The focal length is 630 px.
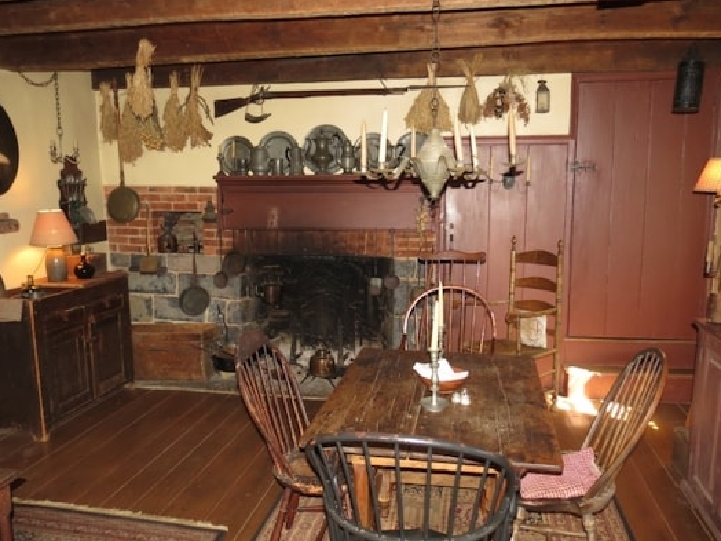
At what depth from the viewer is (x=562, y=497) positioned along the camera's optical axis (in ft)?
7.53

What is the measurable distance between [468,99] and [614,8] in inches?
47.3

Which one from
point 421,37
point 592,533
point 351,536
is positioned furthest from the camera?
point 421,37

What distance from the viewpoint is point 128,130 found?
15.9 feet

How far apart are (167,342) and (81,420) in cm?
90

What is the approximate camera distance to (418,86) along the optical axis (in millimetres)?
4738

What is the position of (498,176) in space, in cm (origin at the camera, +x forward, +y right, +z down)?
(484, 105, -71)

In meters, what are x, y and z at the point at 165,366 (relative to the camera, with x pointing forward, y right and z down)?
(4.97, -1.54, 0.76)

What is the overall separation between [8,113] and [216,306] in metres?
2.03

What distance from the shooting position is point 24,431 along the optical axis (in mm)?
3996

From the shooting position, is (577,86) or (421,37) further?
(577,86)

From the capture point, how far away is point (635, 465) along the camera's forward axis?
11.7 ft

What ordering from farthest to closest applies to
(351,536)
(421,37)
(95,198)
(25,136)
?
1. (95,198)
2. (25,136)
3. (421,37)
4. (351,536)

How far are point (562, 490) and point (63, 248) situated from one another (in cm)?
395

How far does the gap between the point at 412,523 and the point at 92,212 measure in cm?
363

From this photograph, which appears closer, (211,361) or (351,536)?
(351,536)

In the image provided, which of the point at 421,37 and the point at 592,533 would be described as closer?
the point at 592,533

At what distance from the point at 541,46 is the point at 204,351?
334cm

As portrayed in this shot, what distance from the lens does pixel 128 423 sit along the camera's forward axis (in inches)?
166

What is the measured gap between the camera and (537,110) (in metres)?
4.68

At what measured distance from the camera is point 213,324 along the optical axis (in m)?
5.22

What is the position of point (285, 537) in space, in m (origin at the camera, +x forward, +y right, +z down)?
(2.88, -0.34, 1.23)

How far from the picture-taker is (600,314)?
483 centimetres
